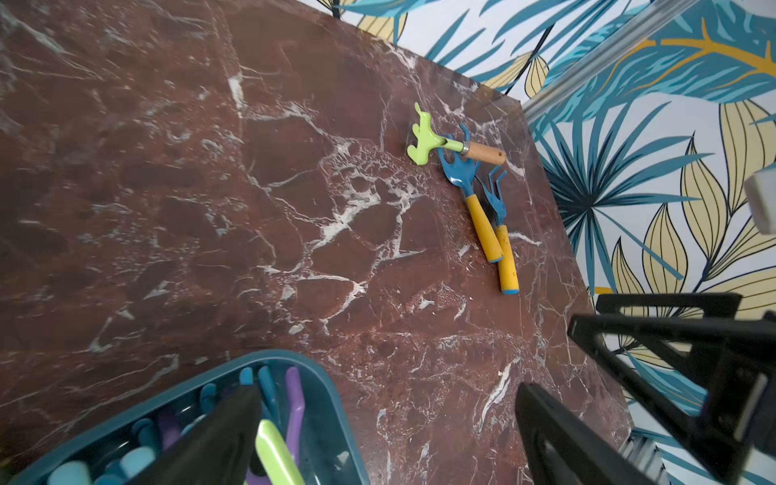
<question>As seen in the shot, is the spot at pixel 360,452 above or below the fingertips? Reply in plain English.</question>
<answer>In the shot, the spot at pixel 360,452 is below the fingertips.</answer>
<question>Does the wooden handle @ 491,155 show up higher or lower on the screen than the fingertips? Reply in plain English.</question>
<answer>In the picture, the wooden handle @ 491,155 appears higher than the fingertips.</answer>
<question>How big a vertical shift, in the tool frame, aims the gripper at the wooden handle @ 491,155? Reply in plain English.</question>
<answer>A correction of 5 mm up.</answer>
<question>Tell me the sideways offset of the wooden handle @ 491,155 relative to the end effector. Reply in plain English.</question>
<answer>It comes to 169 mm right.</answer>
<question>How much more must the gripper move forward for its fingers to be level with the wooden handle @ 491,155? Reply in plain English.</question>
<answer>About 390 mm, forward only.</answer>
